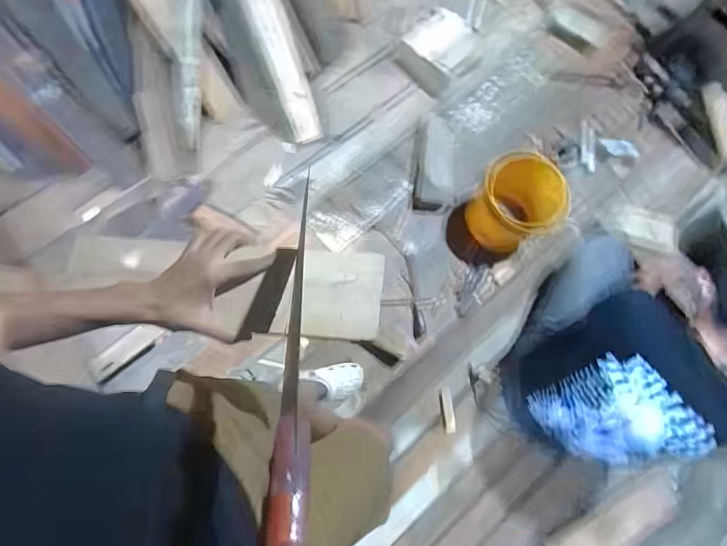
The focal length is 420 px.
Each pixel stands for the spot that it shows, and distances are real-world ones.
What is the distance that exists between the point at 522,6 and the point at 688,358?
1477 mm

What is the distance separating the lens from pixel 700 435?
78.4 centimetres

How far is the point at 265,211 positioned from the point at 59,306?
111.0 centimetres

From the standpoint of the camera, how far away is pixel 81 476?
34.8cm

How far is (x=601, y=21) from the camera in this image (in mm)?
1682

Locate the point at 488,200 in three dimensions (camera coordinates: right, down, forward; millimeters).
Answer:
(443, -257, 1498)

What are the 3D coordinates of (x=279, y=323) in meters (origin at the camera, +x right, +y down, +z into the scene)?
(-0.099, 0.059, 0.498)

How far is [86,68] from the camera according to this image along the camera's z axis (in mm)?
1274

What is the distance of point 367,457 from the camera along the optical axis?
26.55 inches

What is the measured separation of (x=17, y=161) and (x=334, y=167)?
1.02m

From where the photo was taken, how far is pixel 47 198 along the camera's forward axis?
1.41m

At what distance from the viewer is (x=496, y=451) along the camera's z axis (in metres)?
1.23

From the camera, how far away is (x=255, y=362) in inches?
52.67

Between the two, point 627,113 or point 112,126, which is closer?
point 112,126

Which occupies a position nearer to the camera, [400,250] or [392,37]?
[400,250]

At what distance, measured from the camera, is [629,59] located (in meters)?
1.65

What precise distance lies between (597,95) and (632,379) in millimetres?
1260

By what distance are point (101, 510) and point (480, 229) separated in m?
1.37

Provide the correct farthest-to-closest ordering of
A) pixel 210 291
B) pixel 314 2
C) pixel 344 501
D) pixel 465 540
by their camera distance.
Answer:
pixel 314 2 > pixel 465 540 > pixel 344 501 > pixel 210 291

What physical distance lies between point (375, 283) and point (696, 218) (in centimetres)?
142.3

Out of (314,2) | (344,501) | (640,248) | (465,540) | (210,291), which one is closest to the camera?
(210,291)

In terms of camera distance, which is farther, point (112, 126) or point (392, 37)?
point (392, 37)

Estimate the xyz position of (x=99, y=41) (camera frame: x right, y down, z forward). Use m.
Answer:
(-0.827, -0.724, 1.324)
